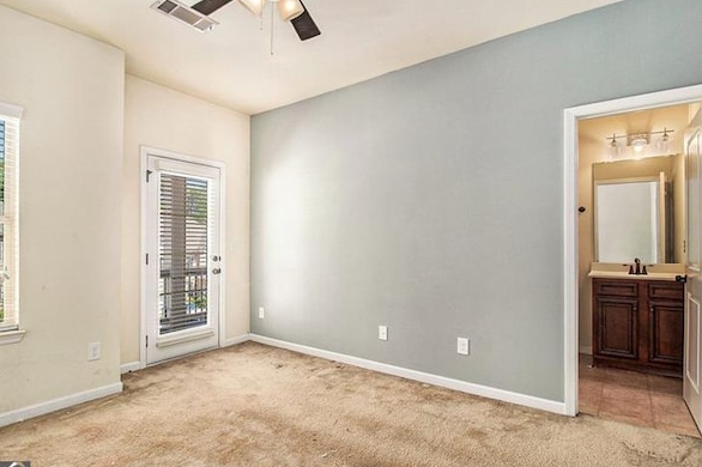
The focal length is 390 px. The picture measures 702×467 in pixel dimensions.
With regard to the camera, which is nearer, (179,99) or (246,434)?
(246,434)

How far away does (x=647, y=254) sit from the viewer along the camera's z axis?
417cm

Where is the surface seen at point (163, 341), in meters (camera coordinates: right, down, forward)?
(-1.91, 1.10, 3.90)

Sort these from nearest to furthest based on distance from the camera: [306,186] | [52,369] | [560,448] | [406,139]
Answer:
[560,448] < [52,369] < [406,139] < [306,186]

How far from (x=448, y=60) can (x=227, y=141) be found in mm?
2663

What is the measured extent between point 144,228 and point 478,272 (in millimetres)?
3145

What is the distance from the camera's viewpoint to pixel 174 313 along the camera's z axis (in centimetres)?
402

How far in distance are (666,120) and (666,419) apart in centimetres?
293

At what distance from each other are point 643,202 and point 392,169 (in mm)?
2831

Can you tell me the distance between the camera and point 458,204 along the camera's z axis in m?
3.27

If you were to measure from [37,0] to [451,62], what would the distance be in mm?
3055

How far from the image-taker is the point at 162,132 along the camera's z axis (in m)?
3.90

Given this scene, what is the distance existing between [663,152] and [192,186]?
5.00 m

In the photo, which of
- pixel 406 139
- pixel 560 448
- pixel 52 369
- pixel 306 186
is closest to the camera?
pixel 560 448

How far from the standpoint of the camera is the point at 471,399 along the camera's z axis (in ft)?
10.0

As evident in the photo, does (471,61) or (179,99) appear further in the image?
(179,99)

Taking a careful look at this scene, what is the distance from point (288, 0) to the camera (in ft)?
6.73

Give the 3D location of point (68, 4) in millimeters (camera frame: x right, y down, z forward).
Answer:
(-1924, -1564, 2571)

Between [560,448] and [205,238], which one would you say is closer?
[560,448]

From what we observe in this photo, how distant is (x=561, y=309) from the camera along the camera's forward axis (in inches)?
112

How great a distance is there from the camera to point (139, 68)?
353 centimetres

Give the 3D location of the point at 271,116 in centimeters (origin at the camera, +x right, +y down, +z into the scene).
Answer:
(-97, -142, 466)

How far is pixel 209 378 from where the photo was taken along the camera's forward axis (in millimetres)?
3450
